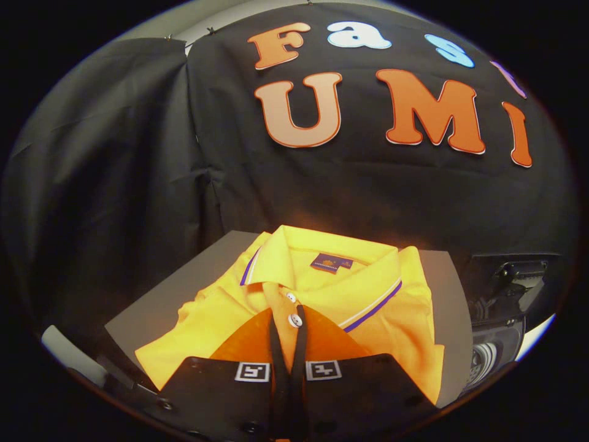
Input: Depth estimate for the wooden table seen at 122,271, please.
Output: not in the image
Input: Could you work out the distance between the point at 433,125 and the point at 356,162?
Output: 32.0 cm
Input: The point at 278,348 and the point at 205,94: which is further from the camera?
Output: the point at 205,94
